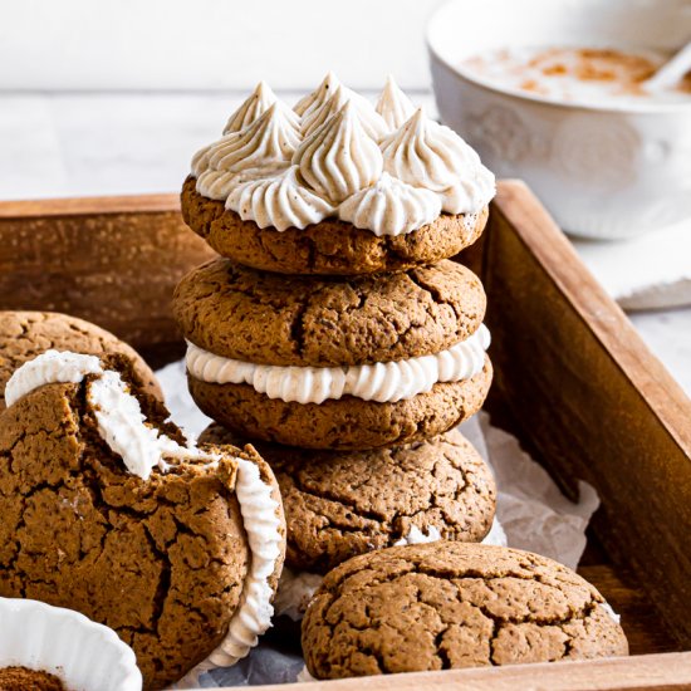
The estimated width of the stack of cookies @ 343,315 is 0.068 m.
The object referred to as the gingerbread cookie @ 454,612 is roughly 0.064 m long.
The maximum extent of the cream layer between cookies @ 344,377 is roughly 0.065 m.
